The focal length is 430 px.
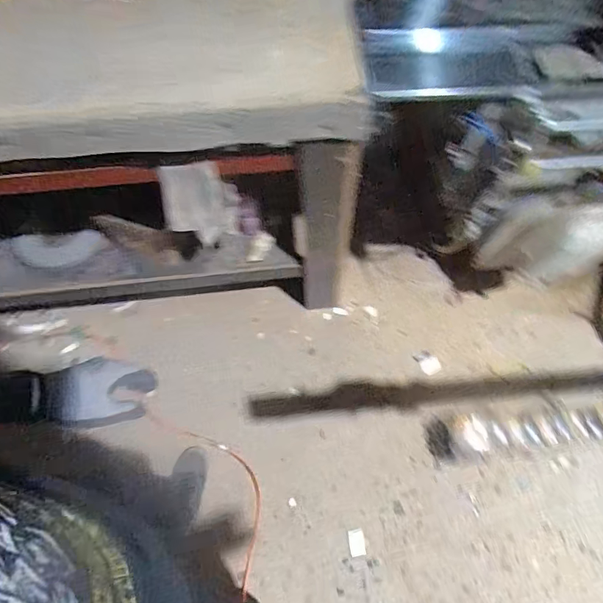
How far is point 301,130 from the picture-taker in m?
0.771

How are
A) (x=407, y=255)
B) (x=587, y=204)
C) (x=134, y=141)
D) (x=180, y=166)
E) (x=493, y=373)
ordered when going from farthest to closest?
1. (x=407, y=255)
2. (x=493, y=373)
3. (x=587, y=204)
4. (x=180, y=166)
5. (x=134, y=141)

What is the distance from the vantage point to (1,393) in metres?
0.491

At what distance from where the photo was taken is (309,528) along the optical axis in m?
1.313

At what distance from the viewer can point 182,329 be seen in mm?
1524

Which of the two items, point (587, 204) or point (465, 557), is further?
point (465, 557)

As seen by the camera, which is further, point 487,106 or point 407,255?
point 407,255

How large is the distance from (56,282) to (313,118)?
0.939 metres

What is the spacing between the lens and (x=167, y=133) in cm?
74.3

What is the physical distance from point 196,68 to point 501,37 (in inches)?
21.28

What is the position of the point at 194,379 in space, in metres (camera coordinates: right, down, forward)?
(-0.360, 0.261, 1.486)

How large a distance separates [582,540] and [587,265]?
2.710 ft

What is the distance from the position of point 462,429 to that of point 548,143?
59.1 centimetres

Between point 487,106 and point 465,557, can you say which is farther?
point 465,557

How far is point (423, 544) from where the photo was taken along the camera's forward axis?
1301 mm

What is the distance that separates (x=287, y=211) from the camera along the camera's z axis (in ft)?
3.983

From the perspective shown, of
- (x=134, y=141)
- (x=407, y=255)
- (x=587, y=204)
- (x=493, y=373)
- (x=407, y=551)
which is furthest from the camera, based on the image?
(x=407, y=255)

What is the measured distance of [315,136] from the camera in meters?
0.790

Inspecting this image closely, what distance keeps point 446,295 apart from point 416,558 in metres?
0.829

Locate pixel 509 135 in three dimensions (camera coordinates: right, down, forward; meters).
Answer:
(0.397, -0.317, 0.788)

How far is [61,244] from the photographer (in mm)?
1271

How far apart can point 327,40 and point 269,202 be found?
494 mm

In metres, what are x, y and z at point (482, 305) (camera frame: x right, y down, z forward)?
(0.646, 0.013, 1.503)
